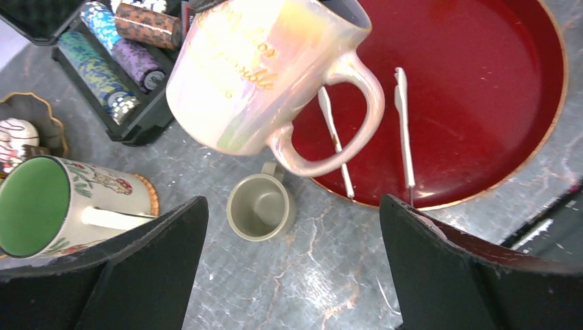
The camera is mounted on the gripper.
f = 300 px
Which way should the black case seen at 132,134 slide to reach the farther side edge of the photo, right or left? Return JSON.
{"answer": "right"}
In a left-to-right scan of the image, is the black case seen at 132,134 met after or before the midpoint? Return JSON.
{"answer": "before"}
